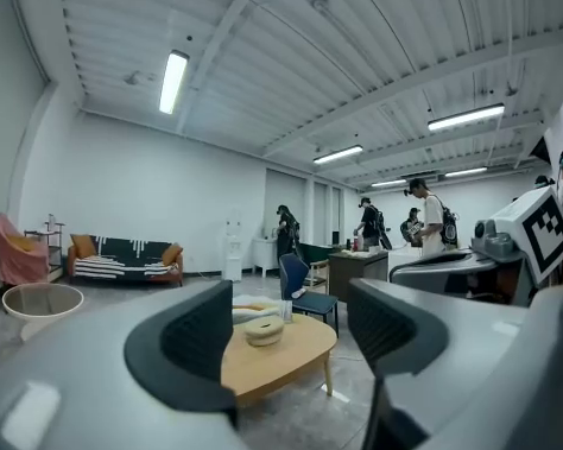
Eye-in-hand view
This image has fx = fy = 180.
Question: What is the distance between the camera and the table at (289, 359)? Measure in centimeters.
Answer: 80.8 cm or so.

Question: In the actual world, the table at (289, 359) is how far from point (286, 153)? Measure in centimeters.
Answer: They're about 435.9 cm apart.

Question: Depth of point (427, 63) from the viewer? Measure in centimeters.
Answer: Point (427, 63) sits about 115.2 cm away.

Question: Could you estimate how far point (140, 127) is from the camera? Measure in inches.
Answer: It's 104.1 in away.

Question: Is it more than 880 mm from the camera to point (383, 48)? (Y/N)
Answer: Y

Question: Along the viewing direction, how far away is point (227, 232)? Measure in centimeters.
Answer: 346.1 cm from the camera.

